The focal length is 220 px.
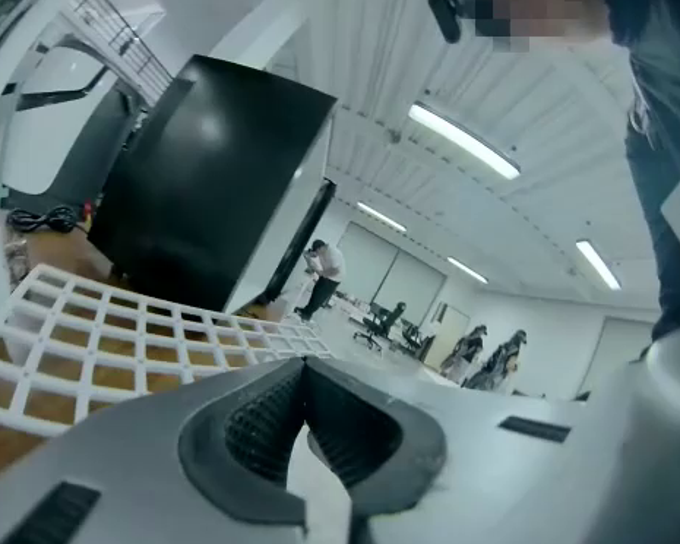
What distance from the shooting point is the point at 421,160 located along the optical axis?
8.841 ft

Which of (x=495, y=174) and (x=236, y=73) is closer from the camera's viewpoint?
(x=236, y=73)

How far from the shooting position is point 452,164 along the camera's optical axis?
2691 millimetres

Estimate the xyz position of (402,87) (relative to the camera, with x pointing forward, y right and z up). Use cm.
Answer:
(186.7, 73.1, 187.9)

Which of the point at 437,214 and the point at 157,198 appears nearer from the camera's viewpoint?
the point at 157,198

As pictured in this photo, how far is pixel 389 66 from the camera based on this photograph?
5.476 feet

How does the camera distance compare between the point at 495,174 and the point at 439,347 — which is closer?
the point at 495,174

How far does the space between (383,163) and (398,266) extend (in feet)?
9.383

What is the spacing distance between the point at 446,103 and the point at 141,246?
2.669 meters

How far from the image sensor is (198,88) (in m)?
0.289

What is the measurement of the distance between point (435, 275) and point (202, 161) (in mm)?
6042

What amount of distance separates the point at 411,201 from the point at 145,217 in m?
4.581

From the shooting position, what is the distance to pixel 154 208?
29.7 cm

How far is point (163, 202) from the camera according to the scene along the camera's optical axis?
29.9 cm

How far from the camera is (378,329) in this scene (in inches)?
195.14

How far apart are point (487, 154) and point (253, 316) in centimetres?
238.2

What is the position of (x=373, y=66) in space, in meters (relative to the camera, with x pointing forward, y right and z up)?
(1.733, 0.432, 2.044)

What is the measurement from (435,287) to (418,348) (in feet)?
5.533

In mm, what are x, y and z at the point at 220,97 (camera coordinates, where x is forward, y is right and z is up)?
(298, -210, 326)

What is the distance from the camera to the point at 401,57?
59.79 inches

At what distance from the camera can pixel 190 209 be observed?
30.9 centimetres

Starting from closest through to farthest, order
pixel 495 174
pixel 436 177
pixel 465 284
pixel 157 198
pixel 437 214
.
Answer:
pixel 157 198 → pixel 495 174 → pixel 436 177 → pixel 437 214 → pixel 465 284

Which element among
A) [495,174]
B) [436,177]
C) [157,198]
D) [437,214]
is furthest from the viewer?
[437,214]
